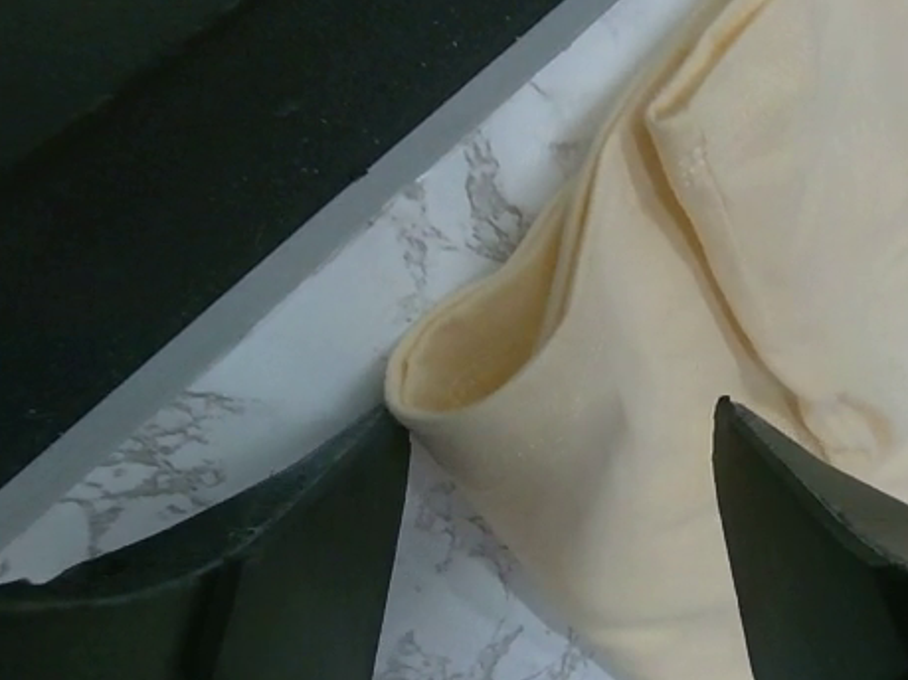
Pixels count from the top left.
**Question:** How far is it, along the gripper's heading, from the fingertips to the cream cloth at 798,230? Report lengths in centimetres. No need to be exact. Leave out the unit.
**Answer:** 7

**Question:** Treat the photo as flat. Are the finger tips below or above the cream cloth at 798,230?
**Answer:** below

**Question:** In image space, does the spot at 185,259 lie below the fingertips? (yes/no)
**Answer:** no

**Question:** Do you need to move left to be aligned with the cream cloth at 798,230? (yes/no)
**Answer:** no

